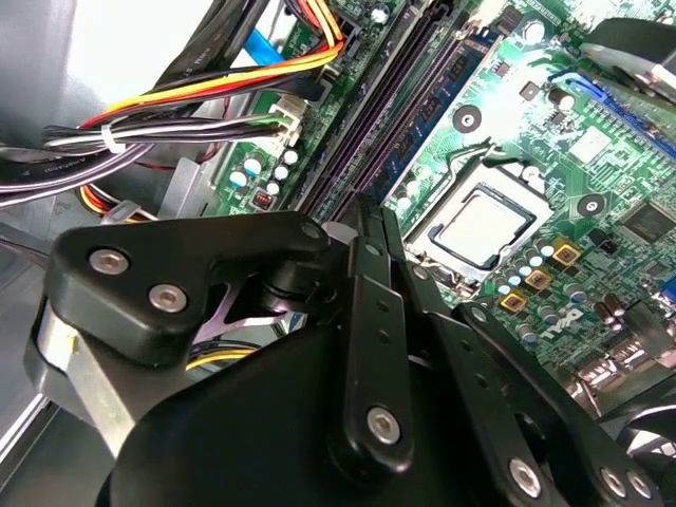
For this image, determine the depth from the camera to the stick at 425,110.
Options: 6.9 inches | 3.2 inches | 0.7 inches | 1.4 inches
6.9 inches
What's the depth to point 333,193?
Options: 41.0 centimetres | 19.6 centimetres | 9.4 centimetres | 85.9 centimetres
19.6 centimetres
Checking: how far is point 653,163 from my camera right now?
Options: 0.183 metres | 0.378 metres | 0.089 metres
0.183 metres
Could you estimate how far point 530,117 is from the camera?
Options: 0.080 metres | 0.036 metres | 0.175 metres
0.175 metres
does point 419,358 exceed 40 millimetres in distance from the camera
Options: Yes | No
Yes
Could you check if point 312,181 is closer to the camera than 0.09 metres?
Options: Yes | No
No
